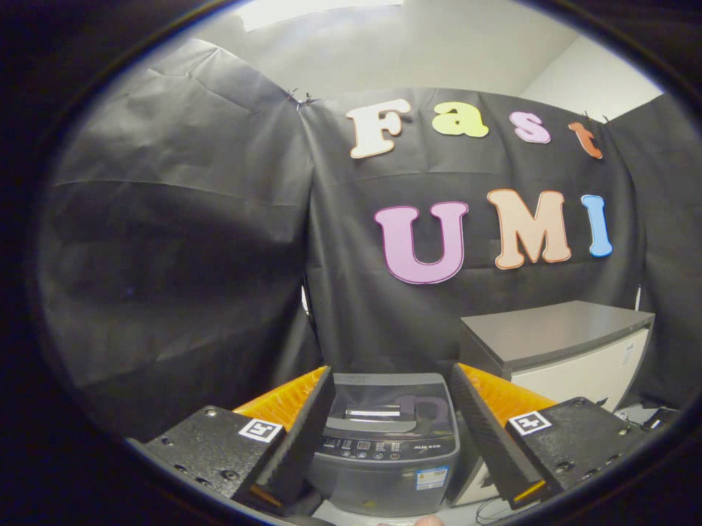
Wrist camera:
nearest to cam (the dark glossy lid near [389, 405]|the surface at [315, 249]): The dark glossy lid near [389, 405]
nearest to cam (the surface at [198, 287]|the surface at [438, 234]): The surface at [198, 287]
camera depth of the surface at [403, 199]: 68.1 centimeters
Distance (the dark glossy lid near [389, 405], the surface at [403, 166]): 75.2 centimeters
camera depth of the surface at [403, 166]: 68.1 centimeters
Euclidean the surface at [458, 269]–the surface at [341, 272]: 34.2 centimeters
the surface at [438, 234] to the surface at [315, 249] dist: 36.3 centimeters
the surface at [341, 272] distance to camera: 69.9 centimeters
